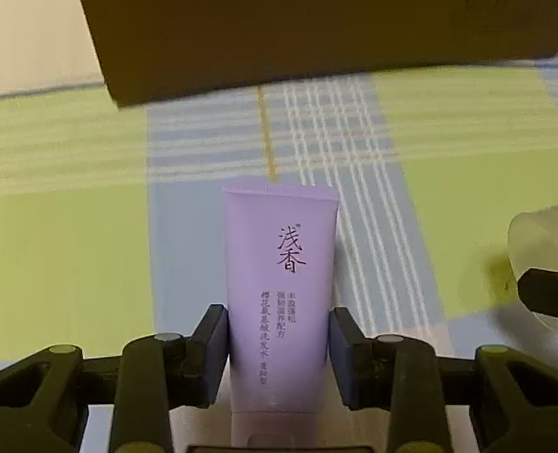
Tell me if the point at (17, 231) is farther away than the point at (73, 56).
No.
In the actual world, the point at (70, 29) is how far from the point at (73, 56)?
Approx. 2.9 cm.
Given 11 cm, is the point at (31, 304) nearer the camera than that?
No.
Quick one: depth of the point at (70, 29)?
Approx. 29.3 cm.
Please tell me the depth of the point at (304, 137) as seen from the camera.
Approx. 27.1 cm.
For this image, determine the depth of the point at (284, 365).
Approx. 13.7 cm.
